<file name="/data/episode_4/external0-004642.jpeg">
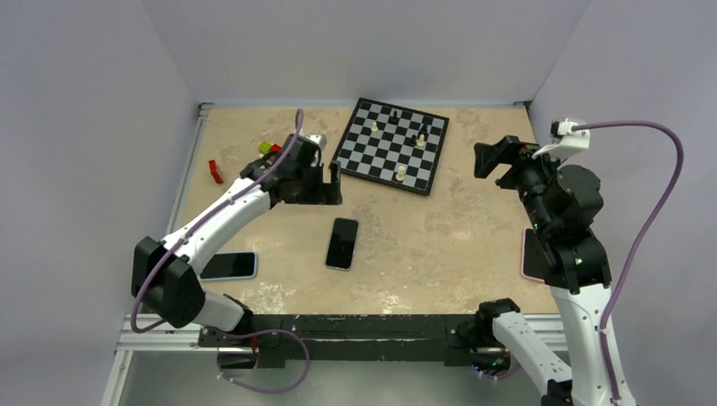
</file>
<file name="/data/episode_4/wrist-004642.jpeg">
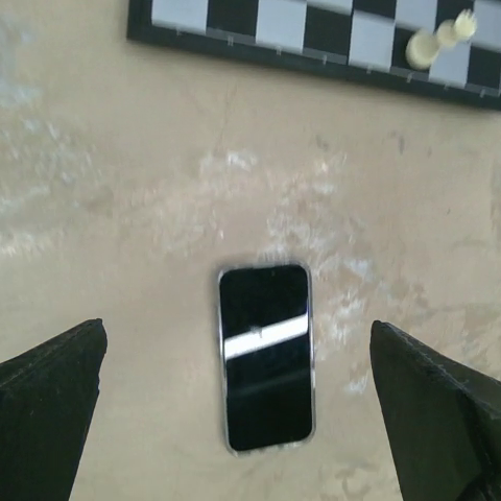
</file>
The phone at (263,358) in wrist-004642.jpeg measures seventy-two millimetres across.
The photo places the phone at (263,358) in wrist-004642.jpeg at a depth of three hundred forty-four millimetres.
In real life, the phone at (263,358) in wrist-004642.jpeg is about one hundred forty-six millimetres long.
